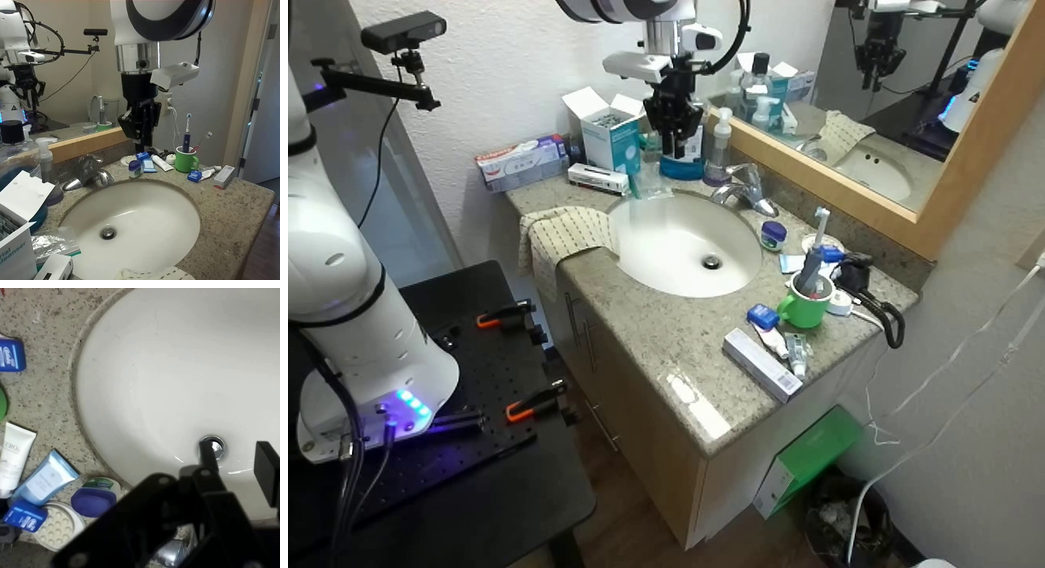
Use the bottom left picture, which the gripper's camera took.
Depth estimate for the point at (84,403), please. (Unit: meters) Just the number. 0.42
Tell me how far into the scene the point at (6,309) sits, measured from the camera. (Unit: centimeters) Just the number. 39
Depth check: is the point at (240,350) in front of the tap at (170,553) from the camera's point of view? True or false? True
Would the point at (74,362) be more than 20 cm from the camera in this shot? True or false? True
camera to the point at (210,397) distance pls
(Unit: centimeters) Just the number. 39
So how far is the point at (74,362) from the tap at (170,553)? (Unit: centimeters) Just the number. 31
